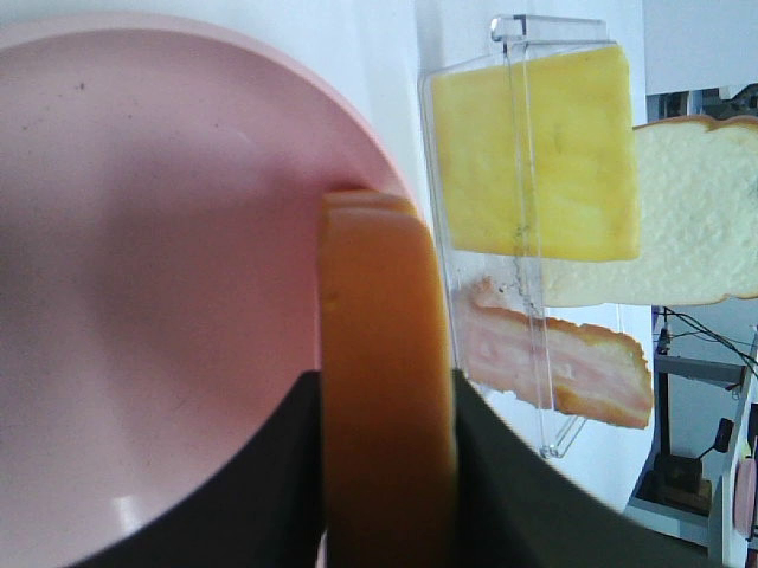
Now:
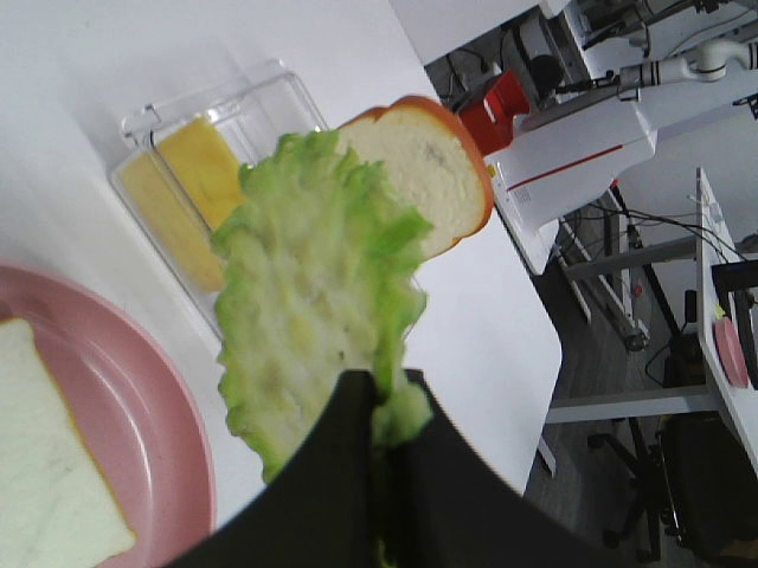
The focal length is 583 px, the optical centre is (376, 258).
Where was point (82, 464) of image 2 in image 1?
hidden
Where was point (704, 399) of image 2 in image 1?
[697, 530]
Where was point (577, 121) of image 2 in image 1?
hidden
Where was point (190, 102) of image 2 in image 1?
[545, 31]
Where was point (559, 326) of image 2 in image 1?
hidden
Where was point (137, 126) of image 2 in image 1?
[510, 33]
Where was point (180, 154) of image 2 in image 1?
[553, 83]
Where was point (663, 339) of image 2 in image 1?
[654, 452]
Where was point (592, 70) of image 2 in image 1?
hidden
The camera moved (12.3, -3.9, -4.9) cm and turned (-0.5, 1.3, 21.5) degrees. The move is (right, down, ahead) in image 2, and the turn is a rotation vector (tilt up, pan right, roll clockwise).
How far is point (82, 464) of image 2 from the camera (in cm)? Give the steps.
In image 1: hidden, so can't triangulate
Estimated depth ≈ 23.5 cm
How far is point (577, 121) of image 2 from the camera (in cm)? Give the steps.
In image 1: hidden, so can't triangulate
Estimated depth ≈ 163.4 cm
